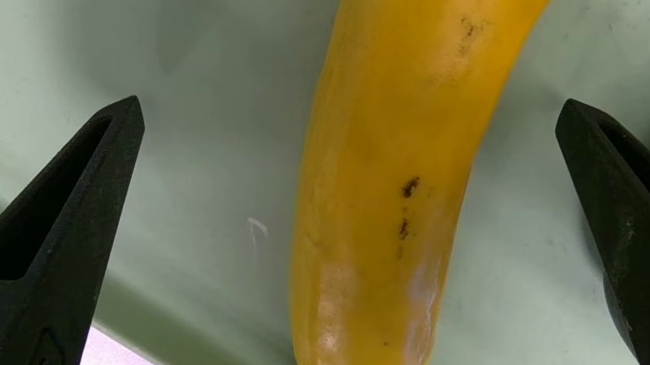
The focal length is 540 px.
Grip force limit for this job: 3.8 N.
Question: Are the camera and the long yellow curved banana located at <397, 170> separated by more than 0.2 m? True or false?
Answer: false

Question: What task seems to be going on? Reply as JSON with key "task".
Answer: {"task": "positioning the gripper around a yellow banana-like object"}

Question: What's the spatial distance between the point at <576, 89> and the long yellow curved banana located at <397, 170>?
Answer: Best guess: 0.062 m.

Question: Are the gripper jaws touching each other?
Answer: No, the jaws are apart.

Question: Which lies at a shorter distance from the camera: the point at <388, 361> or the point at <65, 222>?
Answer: The point at <65, 222>, by the look of it.

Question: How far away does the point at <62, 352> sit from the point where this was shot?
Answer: Roughly 0.081 m.

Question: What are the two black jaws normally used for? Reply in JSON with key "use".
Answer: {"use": "gripping objects"}

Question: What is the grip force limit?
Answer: The grip force limit is 3.8 N.

